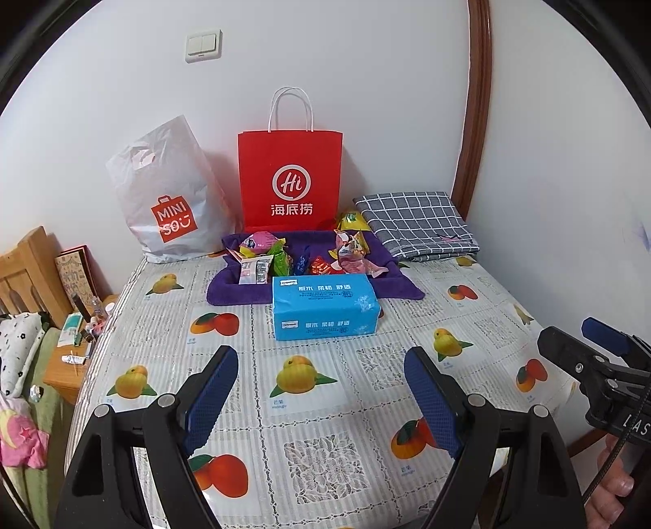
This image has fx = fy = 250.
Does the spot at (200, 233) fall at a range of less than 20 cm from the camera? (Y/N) N
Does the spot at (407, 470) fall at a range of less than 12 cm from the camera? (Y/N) N
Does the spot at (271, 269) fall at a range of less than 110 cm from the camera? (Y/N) Y
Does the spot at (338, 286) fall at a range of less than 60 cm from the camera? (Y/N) Y
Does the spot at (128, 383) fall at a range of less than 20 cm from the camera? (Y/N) N
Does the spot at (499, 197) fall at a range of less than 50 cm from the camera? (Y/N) N
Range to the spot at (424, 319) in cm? 41.2
